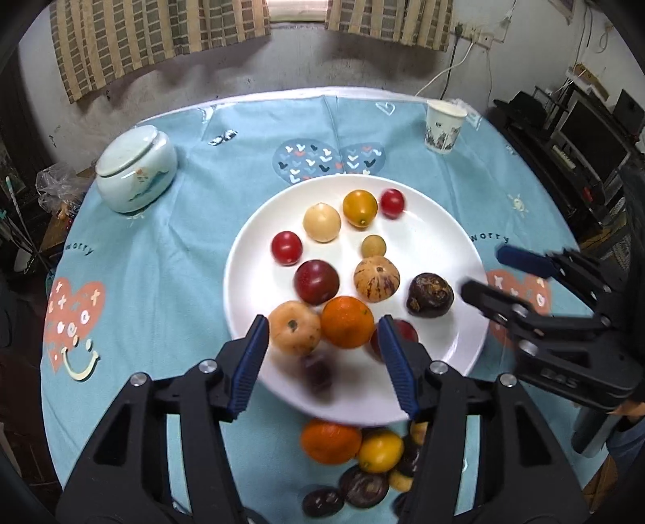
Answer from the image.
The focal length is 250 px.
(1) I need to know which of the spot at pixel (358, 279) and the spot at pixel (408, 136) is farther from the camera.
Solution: The spot at pixel (408, 136) is deeper.
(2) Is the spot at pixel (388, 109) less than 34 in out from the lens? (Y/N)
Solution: Y.
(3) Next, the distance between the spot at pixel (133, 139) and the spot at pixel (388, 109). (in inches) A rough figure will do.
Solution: I'd say 18 in.
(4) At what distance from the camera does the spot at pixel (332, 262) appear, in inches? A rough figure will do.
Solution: Its depth is about 10 in.
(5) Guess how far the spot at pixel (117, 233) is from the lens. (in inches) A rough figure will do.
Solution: Approximately 10 in.
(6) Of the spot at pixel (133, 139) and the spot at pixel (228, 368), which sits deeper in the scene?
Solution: Looks like the spot at pixel (133, 139).
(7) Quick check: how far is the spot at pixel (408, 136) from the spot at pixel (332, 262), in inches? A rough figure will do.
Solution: Close to 11 in.
